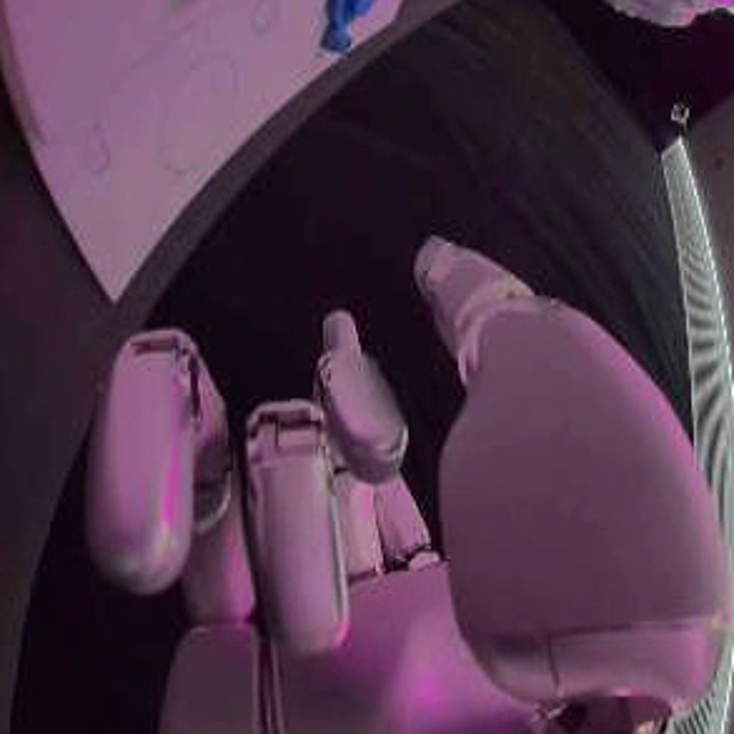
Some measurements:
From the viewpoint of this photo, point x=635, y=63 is 1719 millimeters away.
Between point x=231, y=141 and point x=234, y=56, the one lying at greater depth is point x=231, y=141.
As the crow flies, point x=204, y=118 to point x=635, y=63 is 3249 millimeters.
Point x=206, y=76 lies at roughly 155 millimeters from the camera.
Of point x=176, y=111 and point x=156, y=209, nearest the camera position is point x=176, y=111.
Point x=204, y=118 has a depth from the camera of 180 millimeters.
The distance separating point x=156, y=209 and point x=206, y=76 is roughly 70 millimeters.
